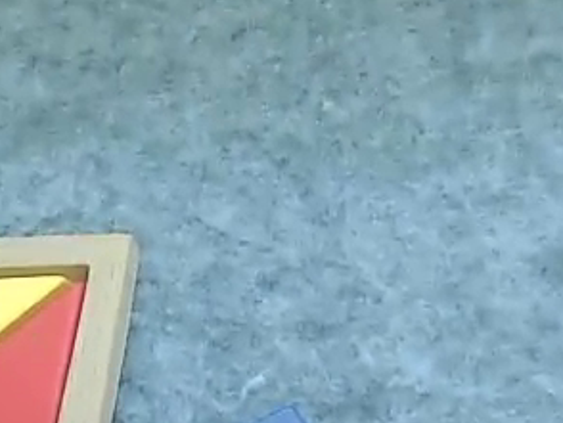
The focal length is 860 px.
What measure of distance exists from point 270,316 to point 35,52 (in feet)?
0.429

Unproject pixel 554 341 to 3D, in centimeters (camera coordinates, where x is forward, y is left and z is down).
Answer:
(19.3, -6.0, 2.9)

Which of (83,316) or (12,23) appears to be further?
(12,23)

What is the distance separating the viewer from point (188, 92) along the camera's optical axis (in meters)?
0.259

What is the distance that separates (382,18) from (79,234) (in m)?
0.111

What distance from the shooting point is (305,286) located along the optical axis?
210 millimetres

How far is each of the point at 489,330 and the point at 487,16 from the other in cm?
10.5

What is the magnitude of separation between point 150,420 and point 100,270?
40 mm

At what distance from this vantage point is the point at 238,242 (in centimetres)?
22.2

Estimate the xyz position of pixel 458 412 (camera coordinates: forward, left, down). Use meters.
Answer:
(0.186, -0.038, 0.043)

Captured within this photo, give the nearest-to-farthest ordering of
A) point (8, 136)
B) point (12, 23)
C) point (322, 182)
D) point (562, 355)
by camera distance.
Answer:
point (562, 355), point (322, 182), point (8, 136), point (12, 23)

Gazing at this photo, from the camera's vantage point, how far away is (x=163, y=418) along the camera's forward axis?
7.58 inches

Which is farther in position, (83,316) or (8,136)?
(8,136)

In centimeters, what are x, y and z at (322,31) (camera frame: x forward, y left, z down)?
(26.7, -1.2, -5.3)

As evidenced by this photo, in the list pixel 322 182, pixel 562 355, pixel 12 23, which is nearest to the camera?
pixel 562 355

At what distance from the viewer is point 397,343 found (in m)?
0.198

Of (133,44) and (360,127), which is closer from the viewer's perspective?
(360,127)

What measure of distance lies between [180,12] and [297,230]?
0.322ft

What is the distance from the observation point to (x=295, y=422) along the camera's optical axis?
0.585ft

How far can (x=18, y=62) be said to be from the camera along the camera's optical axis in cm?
27.8

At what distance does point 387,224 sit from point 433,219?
0.011 metres

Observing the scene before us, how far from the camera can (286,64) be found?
0.854ft

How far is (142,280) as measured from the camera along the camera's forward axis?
0.715ft
